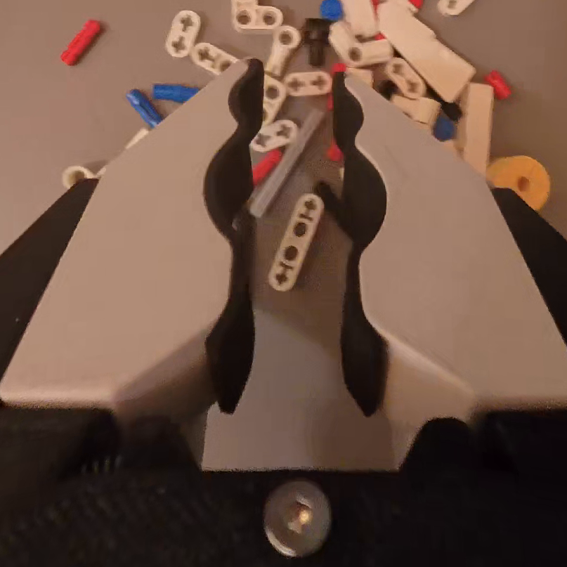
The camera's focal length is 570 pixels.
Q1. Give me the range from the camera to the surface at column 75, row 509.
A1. Along the camera's viewing axis, the surface at column 75, row 509 is 2.3 inches out.

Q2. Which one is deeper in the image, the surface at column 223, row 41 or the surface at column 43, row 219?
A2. Of the surface at column 43, row 219 and the surface at column 223, row 41, the more distant from the viewpoint is the surface at column 223, row 41.

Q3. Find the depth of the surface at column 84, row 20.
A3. The distance from the camera to the surface at column 84, row 20 is 6.4 inches.

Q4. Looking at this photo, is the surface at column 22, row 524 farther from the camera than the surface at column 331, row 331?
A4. No

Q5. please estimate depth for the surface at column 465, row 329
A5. Seen from the camera, the surface at column 465, row 329 lies at a depth of 2.9 inches.

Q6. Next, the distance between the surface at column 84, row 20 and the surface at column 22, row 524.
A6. Between the surface at column 84, row 20 and the surface at column 22, row 524, the distance is 5.9 inches.

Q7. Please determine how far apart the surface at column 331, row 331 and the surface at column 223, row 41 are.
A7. Measured point to point, the surface at column 331, row 331 and the surface at column 223, row 41 are 3.9 inches apart.

